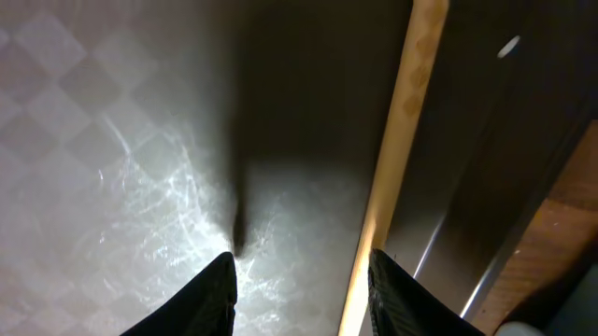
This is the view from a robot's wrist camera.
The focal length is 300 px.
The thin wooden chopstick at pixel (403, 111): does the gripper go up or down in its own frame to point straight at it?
up
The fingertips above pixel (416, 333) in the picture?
yes
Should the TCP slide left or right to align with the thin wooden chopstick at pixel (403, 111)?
right
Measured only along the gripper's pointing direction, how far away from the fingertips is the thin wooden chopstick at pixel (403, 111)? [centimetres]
1.1 centimetres
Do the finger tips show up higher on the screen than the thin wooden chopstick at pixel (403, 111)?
no
